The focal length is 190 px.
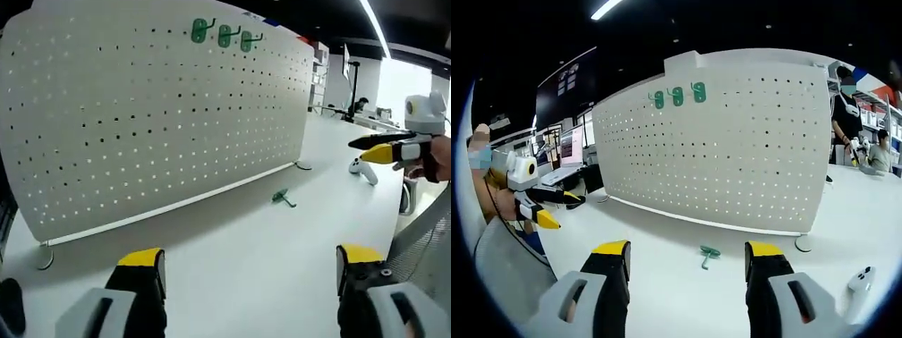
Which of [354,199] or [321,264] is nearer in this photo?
[321,264]

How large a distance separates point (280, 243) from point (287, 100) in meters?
0.344

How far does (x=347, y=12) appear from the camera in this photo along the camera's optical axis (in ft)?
7.056

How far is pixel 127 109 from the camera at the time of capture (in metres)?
0.239

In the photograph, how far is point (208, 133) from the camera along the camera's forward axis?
342 mm

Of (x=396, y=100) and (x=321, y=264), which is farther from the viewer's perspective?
(x=396, y=100)

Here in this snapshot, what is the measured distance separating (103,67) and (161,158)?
0.574 feet

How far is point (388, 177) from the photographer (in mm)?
491

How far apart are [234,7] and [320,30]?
2301 millimetres

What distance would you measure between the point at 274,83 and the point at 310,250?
353 mm

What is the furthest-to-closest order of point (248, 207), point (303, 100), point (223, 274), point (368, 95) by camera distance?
point (368, 95)
point (303, 100)
point (248, 207)
point (223, 274)

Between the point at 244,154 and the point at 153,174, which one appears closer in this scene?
the point at 153,174

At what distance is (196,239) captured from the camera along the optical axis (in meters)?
0.288

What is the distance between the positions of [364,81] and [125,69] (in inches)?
231.82

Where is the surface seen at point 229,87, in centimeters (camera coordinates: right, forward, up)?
(0.5, 32.7, 15.1)

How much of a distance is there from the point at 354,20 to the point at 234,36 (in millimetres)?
4380

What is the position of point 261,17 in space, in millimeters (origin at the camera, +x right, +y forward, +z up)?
(620, 2855, 3043)

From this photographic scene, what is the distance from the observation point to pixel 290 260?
9.66 inches

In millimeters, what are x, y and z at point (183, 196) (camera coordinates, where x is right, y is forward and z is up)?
(-81, 361, -53)

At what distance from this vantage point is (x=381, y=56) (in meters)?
3.176

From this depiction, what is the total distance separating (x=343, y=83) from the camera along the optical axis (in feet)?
13.379

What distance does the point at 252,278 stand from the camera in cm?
22.1

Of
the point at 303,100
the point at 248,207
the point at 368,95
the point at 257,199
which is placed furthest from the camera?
the point at 368,95
